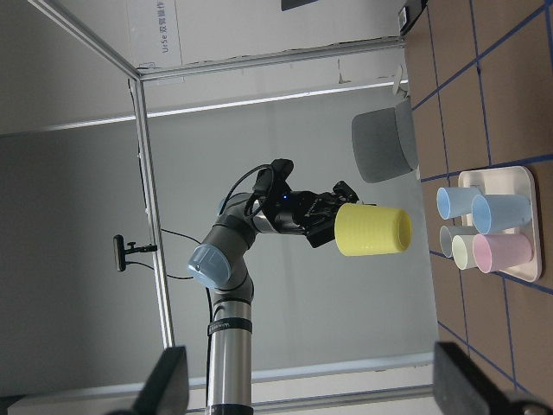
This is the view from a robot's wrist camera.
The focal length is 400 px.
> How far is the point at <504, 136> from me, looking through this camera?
2.6 ft
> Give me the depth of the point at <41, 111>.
8.4 ft
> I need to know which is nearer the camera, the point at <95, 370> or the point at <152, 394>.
The point at <152, 394>
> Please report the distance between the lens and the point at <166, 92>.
8.4 ft
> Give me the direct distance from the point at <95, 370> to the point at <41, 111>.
5.6 ft
